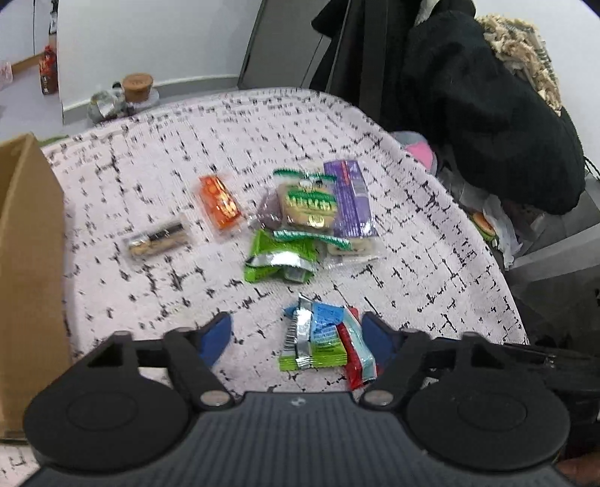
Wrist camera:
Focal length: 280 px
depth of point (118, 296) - 7.2 in
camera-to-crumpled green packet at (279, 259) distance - 8.7 in
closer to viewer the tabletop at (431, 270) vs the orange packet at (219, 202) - the orange packet
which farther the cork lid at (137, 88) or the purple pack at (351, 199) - the cork lid
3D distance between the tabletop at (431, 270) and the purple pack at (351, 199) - 4.8 in
